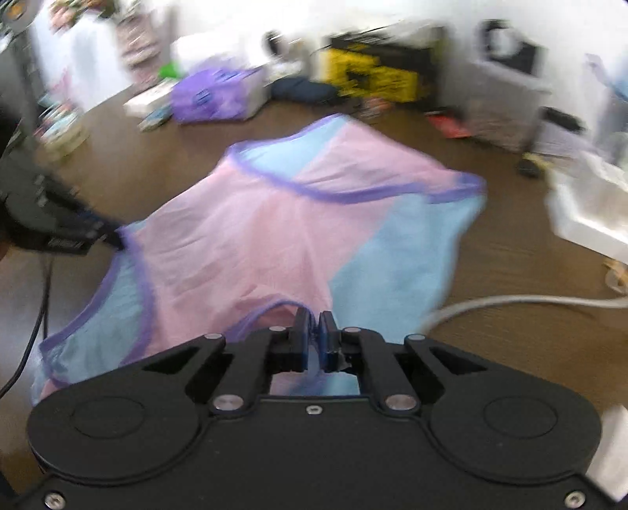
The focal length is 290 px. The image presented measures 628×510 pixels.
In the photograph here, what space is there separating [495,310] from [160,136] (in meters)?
0.496

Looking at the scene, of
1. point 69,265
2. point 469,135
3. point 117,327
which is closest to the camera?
point 117,327

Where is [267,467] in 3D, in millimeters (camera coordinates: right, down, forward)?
(-7, 37, 39)

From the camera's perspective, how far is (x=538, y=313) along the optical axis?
0.184 metres

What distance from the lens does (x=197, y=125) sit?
0.416 meters

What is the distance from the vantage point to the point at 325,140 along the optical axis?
1.129 feet

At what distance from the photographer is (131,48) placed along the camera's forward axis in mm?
526

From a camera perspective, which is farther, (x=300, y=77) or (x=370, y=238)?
(x=300, y=77)

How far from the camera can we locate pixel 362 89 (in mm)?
422

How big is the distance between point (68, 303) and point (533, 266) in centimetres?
43.7

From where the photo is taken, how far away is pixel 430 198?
10.44 inches

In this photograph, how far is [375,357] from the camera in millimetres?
78

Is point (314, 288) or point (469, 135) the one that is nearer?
point (314, 288)

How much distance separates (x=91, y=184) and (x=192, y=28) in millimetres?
532

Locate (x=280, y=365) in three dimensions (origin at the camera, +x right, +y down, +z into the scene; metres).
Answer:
(-0.010, 0.039, 0.091)

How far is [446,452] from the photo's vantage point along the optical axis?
0.039m

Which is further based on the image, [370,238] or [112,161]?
[112,161]

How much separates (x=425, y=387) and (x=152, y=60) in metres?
0.863

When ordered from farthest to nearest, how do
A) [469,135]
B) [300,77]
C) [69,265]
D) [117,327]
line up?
1. [300,77]
2. [469,135]
3. [69,265]
4. [117,327]

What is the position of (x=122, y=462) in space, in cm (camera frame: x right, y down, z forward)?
(-3.2, 3.7, 3.2)

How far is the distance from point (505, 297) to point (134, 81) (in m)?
0.917

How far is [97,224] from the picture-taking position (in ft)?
0.665

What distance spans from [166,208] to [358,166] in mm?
205
